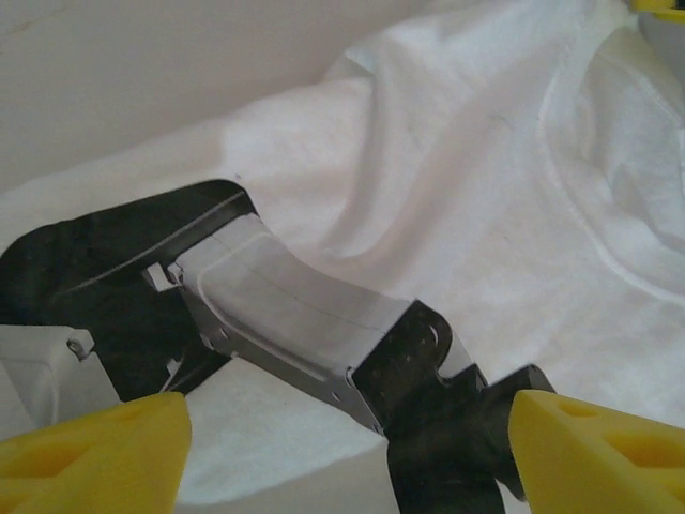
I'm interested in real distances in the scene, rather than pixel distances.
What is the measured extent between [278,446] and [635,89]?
279mm

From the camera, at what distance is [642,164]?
240 millimetres

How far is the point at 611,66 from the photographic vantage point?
0.248 metres

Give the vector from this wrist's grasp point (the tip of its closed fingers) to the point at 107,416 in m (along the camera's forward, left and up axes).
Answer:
(-0.014, 0.046, 0.005)

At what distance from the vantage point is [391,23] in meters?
0.205

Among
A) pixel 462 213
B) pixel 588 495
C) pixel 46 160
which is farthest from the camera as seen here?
pixel 462 213

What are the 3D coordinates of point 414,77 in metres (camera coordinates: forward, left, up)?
(0.201, -0.034, 0.086)

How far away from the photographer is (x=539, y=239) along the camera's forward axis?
0.207 metres

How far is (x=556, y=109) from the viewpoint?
0.744 ft

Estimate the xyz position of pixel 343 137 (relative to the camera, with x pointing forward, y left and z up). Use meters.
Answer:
(0.184, 0.000, 0.052)

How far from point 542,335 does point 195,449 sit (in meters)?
0.156

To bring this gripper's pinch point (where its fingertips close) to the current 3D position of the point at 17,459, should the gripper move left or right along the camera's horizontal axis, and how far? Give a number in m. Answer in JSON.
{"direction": "left", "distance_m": 0.053}

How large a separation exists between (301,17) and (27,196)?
5.26 inches

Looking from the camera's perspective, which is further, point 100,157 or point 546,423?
point 100,157

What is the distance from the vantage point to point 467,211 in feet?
0.646

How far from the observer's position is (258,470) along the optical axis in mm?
149

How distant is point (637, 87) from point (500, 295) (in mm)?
169

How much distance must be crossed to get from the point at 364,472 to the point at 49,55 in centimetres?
19.5

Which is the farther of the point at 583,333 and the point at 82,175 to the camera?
the point at 583,333

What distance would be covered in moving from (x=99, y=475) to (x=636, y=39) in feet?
1.105

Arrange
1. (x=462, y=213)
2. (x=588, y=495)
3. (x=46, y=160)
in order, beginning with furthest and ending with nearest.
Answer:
(x=462, y=213) → (x=46, y=160) → (x=588, y=495)

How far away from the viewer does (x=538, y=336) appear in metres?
0.196

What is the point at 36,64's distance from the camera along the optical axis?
0.152m

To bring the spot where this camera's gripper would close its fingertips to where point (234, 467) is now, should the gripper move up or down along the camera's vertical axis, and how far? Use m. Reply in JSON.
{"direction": "down", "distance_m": 0.039}

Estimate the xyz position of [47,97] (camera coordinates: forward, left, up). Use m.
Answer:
(0.151, 0.107, 0.057)

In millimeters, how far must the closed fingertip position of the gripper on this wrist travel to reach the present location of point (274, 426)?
70

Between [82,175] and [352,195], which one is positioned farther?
[352,195]
